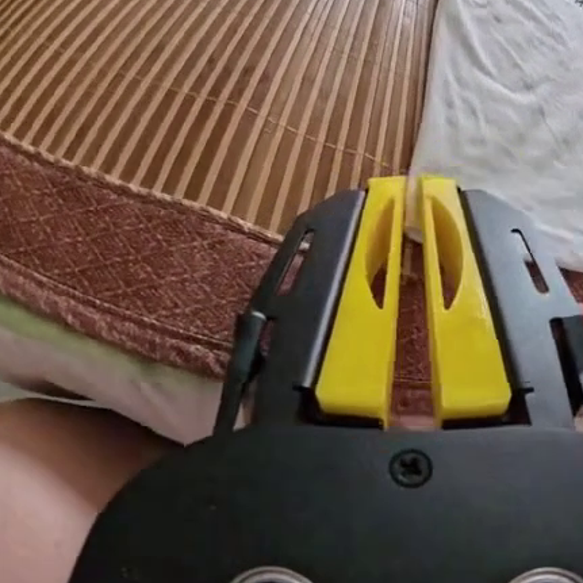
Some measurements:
Of the spot at pixel (65, 187) and the spot at pixel (280, 0), the one sitting further away is the spot at pixel (280, 0).
Of the spot at pixel (259, 112) and the spot at pixel (345, 10), the one sitting further away is the spot at pixel (345, 10).
In this image, the depth of the spot at pixel (279, 69) is roughly 11.6 inches.
The spot at pixel (464, 71) has a depth from the camera of 13.1 inches.
